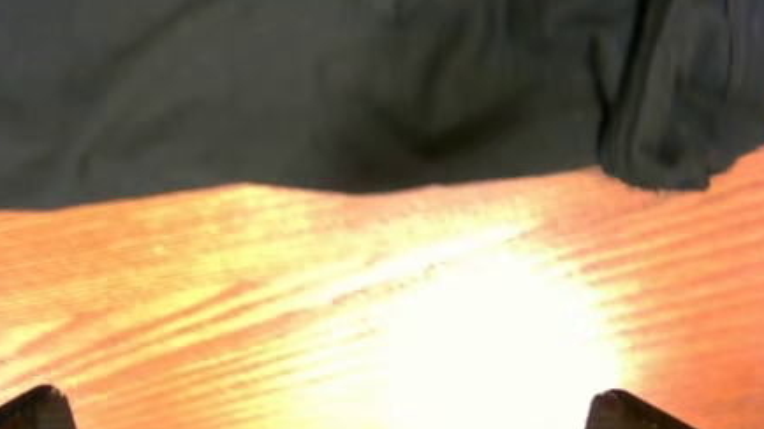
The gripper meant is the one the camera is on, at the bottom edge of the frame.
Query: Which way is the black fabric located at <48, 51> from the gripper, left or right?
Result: Left
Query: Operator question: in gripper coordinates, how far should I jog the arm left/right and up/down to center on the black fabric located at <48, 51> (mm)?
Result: Left by 139 mm, up by 26 mm
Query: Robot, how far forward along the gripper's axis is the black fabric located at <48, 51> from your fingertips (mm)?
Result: 215 mm
